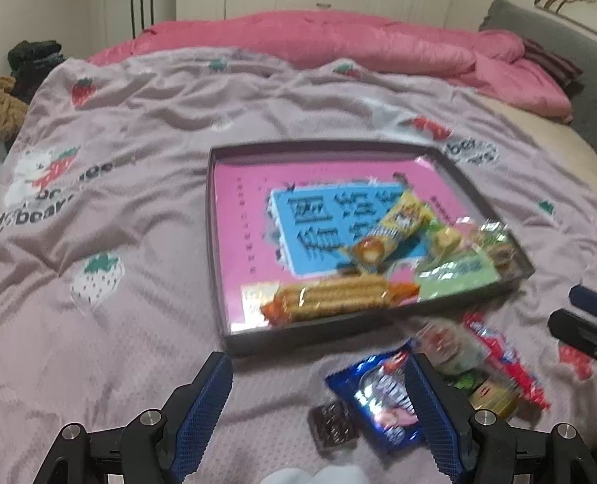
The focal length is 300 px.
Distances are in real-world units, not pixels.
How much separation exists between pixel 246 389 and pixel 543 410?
0.821 ft

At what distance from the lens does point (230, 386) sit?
0.359 feet

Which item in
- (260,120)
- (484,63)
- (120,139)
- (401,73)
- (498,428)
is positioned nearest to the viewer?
(498,428)

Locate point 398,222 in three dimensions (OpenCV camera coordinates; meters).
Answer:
(0.087, -0.018, 0.255)

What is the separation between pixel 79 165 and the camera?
11.82 inches

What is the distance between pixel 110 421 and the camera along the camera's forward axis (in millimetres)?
148

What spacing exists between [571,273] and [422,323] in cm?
27.6

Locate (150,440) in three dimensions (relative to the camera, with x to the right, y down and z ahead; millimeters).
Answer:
(-41, 51, 60)

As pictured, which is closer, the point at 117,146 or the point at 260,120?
the point at 117,146

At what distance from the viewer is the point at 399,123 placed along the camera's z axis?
1.428 feet

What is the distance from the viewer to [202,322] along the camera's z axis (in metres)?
0.206

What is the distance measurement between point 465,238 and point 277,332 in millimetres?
196

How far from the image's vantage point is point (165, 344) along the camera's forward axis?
0.188 m

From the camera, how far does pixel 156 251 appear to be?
0.251 meters

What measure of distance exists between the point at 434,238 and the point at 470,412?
21.2 cm

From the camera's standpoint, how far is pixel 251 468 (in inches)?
5.52

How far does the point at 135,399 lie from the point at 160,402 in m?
0.019

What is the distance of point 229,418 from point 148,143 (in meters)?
0.335

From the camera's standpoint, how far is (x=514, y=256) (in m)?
0.247

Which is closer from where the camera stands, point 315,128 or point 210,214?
point 210,214

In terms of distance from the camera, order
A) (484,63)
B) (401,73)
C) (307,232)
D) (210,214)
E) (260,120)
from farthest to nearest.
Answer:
1. (484,63)
2. (401,73)
3. (260,120)
4. (307,232)
5. (210,214)

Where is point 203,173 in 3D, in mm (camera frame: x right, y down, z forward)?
(-109, -79, 326)

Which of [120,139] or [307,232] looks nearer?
[307,232]
